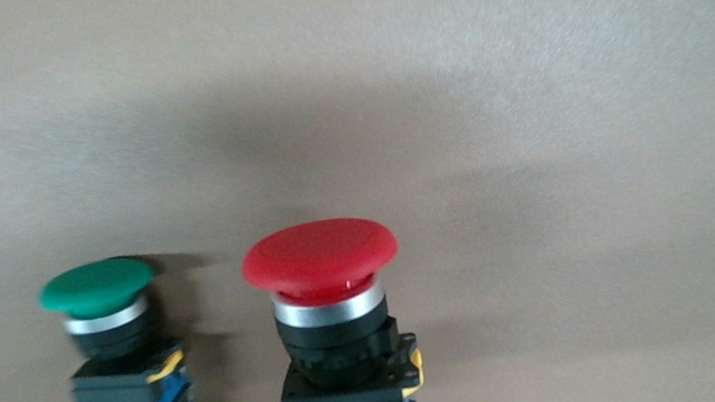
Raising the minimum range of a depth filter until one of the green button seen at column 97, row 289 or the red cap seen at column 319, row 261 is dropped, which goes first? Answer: The red cap.
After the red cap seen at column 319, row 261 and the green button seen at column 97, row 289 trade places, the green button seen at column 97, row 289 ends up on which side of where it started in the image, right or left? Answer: Right.
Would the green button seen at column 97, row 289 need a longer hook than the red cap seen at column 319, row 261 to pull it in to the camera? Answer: Yes.
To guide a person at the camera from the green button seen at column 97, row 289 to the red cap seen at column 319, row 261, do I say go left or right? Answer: Right.
